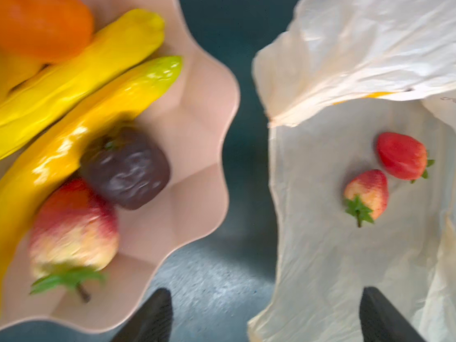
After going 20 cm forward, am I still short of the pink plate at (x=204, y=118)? Nope.
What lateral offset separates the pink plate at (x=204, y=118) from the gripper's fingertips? Left: 2.1 in.
